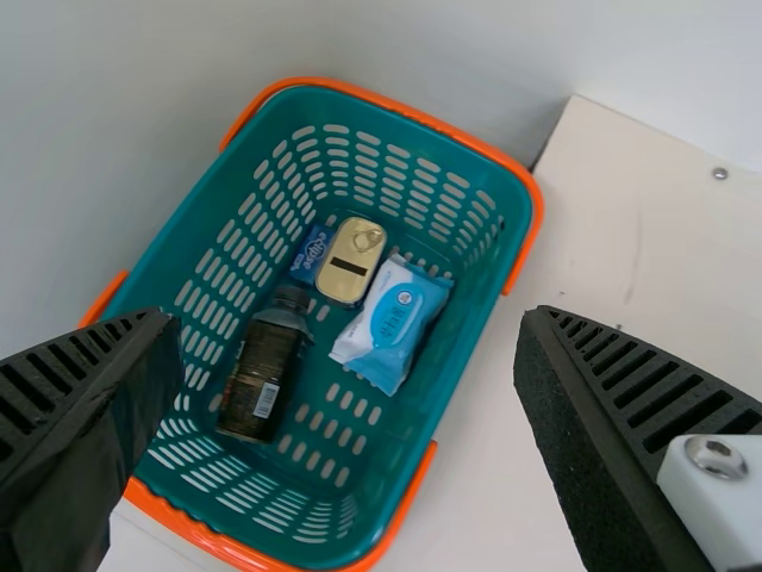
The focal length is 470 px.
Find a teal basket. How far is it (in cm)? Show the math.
Position in the image: (461, 340)
Edge pixels: (190, 539), (395, 102)
Apparent size = √((395 − 190)² + (539 − 102)²) = 483 px
True size ≈ 39.4 cm
Distance = focal length × true size ÷ apparent size = 470 × 39.4 ÷ 483 = 38.3 cm
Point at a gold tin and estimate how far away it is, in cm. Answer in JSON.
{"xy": [353, 261], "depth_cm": 53.1}
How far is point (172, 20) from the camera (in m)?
0.48
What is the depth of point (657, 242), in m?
0.45
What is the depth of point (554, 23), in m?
0.44
